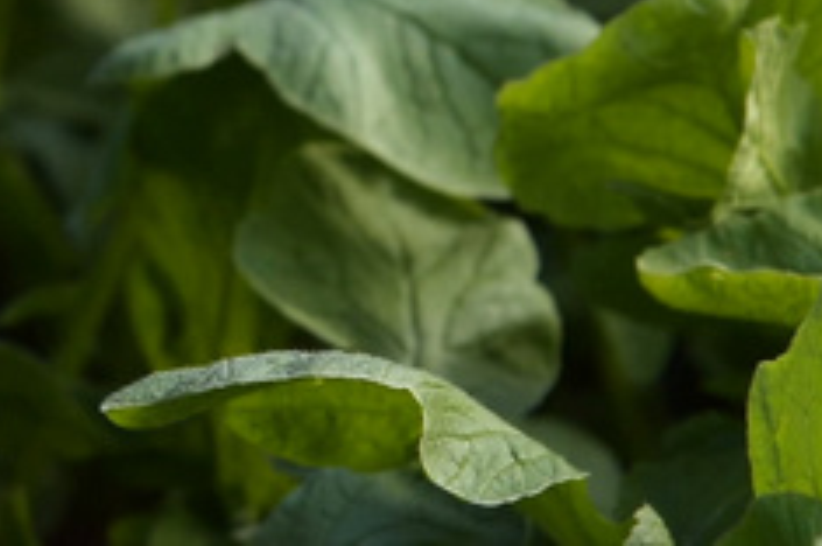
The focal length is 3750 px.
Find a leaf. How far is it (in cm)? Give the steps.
Location: (390, 54)
Endpoints: (99, 68), (592, 33)
Apparent span = sqrt((592 - 99)**2 + (68 - 33)**2) = 494 px
Real span ~ 8.1 cm
Distance from the camera = focal length * real span / apparent span = 3750 * 8.1 / 494 = 61.5 cm
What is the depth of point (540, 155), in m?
0.59
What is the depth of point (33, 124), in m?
0.79
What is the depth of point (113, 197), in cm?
65.9
